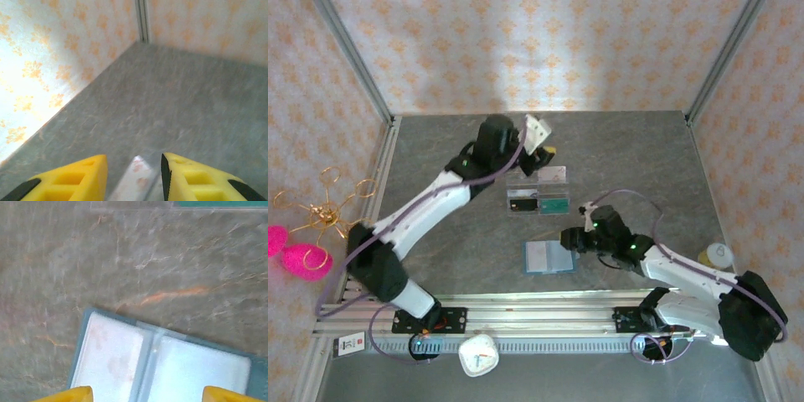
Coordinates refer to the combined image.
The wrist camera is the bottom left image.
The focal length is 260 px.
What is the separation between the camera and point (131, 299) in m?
0.211

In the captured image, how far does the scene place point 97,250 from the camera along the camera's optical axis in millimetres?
247

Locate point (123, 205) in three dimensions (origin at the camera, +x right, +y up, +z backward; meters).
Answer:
(-0.009, 0.088, -0.236)

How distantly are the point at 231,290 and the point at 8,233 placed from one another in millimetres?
319

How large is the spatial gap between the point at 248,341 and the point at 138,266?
0.345 ft

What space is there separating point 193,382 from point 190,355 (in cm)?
1.7

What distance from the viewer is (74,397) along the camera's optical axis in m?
0.080

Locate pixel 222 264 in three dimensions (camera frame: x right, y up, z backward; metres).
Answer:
(0.060, 0.025, -0.170)

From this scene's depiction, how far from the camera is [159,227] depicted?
208 mm

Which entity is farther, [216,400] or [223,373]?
[223,373]

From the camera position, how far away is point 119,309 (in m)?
0.217

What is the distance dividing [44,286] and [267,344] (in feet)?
0.753

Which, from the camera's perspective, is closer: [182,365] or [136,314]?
[182,365]

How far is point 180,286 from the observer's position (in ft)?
0.611

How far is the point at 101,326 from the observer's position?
8.44 inches

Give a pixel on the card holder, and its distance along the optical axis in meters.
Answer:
[112,356], 0.201 meters

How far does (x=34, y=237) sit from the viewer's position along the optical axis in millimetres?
318

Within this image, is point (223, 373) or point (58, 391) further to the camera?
point (58, 391)
